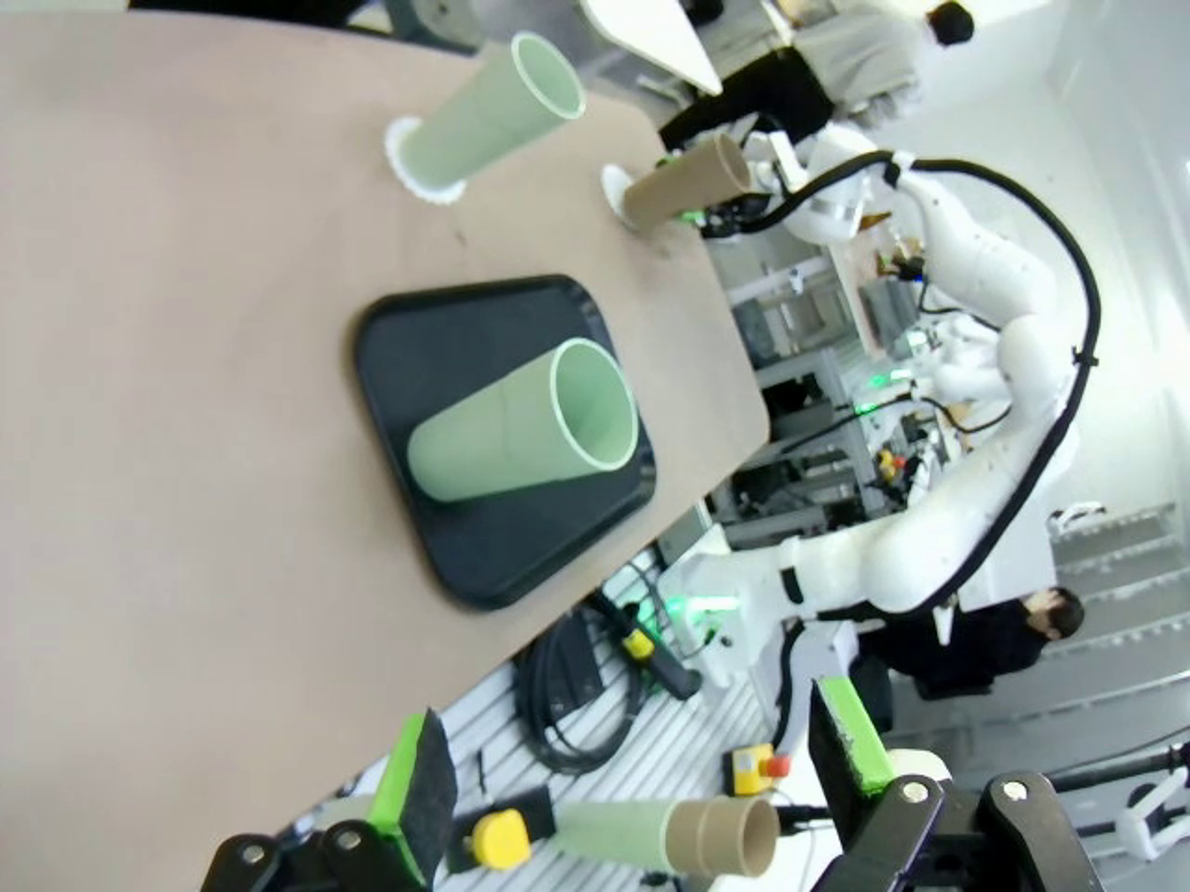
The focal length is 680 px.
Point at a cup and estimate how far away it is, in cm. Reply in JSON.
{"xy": [555, 419], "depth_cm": 39.4}
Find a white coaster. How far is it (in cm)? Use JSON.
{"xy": [439, 196], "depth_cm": 59.7}
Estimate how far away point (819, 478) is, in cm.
263.5
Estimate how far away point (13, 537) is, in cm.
26.3
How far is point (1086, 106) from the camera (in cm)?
284.1
